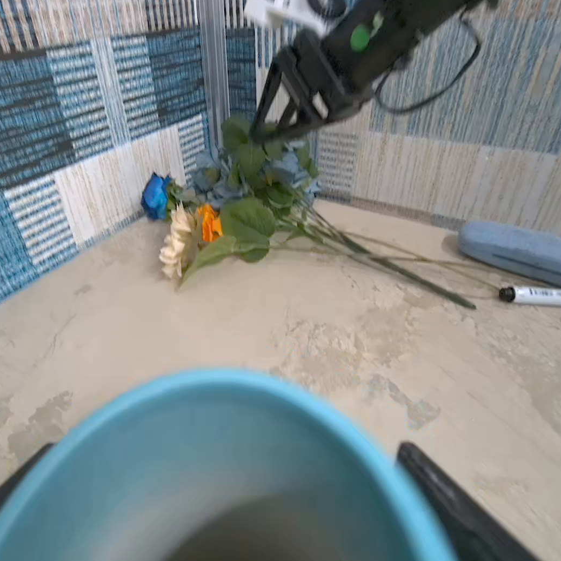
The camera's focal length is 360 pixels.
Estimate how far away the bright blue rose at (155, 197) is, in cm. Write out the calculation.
Physical size ≈ 6.4 cm
Opposite edges: (152, 218), (159, 176)
Size in pixels = √((159 − 152)² + (218 − 176)²) = 43 px
Depth = focal length × physical size ÷ size in pixels = 360 × 6.4 ÷ 43 = 53.6 cm
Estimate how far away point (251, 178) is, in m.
0.51
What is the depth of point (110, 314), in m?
0.42
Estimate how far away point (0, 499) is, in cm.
7.1
